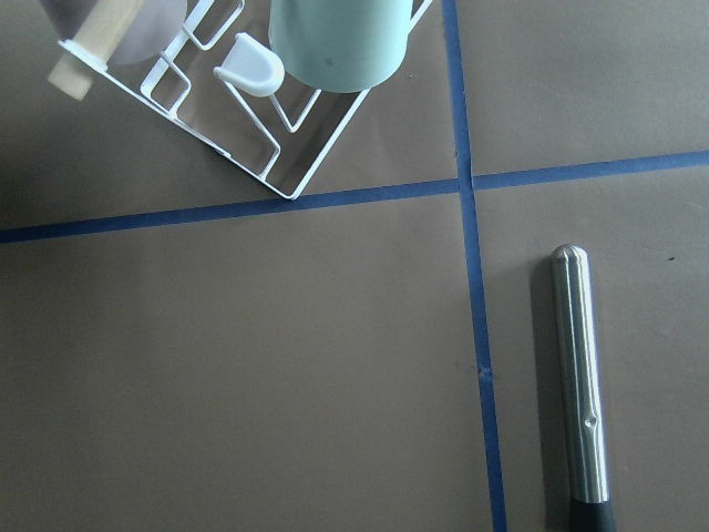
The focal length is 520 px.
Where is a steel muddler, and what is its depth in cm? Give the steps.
Pixel: (582, 376)
Edge pixels: (563, 390), (599, 387)
Apparent size = sqrt((599 - 563)^2 + (390 - 387)^2) = 36 px
Real size ≈ 2.4 cm
Depth = focal length * real size / apparent size = 520 * 2.4 / 36 = 34.7 cm
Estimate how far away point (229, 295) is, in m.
0.372
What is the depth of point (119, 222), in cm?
37.3
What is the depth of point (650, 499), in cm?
36.3
